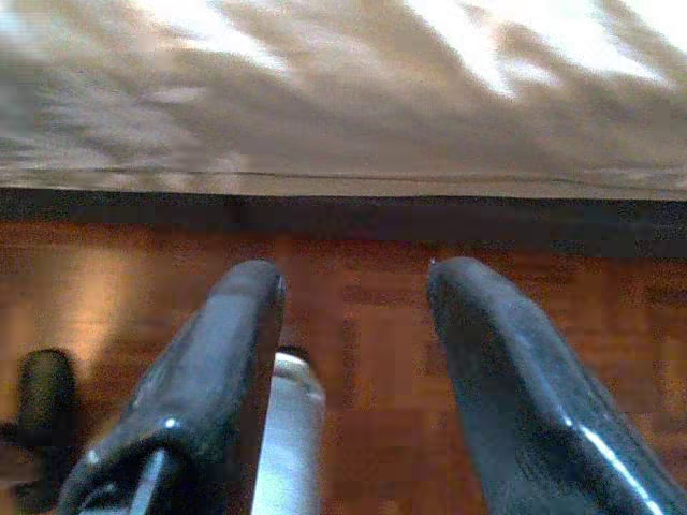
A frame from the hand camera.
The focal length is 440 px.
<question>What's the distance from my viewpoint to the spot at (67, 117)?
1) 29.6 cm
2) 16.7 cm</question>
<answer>1</answer>
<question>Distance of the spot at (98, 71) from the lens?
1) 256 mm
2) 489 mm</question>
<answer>1</answer>
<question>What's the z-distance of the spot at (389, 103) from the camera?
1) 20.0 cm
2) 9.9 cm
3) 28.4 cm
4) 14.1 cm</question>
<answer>3</answer>
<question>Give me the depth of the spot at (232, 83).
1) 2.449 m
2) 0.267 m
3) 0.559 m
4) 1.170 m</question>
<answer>2</answer>
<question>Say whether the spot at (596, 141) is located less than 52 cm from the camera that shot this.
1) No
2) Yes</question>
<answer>2</answer>
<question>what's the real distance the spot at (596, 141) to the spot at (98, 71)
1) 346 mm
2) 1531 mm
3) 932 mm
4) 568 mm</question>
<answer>1</answer>
